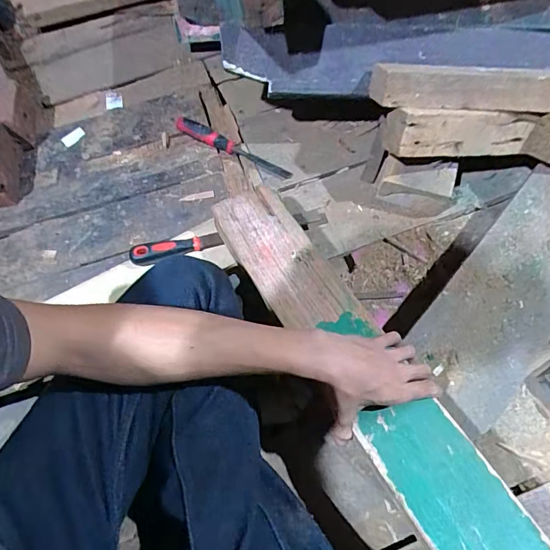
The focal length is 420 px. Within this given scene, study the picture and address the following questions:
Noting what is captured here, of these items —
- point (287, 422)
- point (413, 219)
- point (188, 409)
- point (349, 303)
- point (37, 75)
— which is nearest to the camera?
point (188, 409)

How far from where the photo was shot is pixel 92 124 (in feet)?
2.830

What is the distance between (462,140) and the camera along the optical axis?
61.5 centimetres

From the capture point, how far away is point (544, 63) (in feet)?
2.247

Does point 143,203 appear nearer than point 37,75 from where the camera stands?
Yes

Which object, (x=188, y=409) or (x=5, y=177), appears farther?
(x=5, y=177)

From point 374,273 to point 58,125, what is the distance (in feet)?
2.365

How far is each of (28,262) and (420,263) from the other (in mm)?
674

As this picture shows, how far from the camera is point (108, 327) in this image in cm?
37.3

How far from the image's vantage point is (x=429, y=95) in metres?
0.584

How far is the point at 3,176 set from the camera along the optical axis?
748 mm

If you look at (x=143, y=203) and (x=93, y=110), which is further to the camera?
(x=93, y=110)

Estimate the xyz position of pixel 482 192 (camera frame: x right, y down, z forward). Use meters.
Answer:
(0.367, -0.146, 0.739)

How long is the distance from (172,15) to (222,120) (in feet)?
0.884

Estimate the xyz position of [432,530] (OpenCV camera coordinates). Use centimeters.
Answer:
(15.3, 24.8, 40.5)

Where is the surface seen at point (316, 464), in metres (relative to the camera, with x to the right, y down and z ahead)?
(0.058, 0.261, 0.575)

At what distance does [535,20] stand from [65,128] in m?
0.871

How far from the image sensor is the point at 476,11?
624 mm

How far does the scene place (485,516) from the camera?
40.5 cm

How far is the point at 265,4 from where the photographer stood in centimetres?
48.6

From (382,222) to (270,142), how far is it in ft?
0.886

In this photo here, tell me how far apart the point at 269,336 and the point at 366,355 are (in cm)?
10.4

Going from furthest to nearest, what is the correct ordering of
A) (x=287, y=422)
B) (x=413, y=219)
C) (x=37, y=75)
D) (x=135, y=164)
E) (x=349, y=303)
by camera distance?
(x=37, y=75) > (x=135, y=164) > (x=413, y=219) > (x=287, y=422) > (x=349, y=303)
